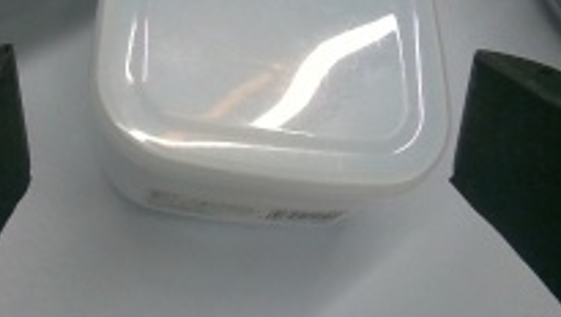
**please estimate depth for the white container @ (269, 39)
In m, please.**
It's 0.185m away.

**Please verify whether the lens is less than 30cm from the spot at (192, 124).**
Yes.

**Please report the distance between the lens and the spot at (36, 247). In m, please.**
The depth is 0.201m.

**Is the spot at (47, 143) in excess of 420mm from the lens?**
No.

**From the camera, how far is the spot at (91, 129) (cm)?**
Looks like 22.2cm.

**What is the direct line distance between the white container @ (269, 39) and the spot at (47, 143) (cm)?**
Around 9.4cm, point to point.

